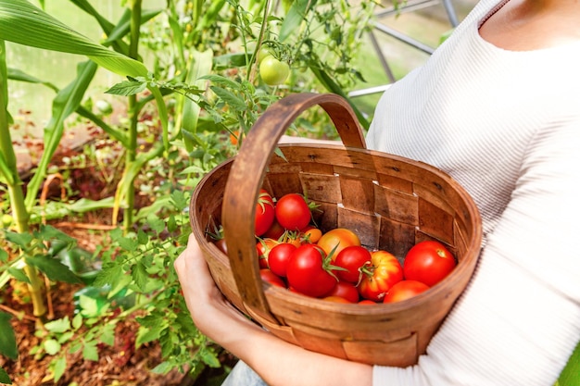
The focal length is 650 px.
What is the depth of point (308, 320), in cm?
71.4
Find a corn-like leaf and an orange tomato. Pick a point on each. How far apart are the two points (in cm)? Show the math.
Corn-like leaf: pixel (56, 124), depth ≈ 119.1 cm
Orange tomato: pixel (337, 241), depth ≈ 95.9 cm
Difference in the image plane ≈ 53.6 cm
Depth difference = 119.1 - 95.9 = 23.2 cm
Straight-line distance = √(difference in the image plane² + depth difference²) = √(53.6² + 23.2²) = 58.4 cm
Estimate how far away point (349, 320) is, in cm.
69.4
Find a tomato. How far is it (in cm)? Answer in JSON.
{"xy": [428, 263], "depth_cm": 84.3}
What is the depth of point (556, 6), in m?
0.808
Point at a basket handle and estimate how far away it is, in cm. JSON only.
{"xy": [255, 176], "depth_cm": 67.7}
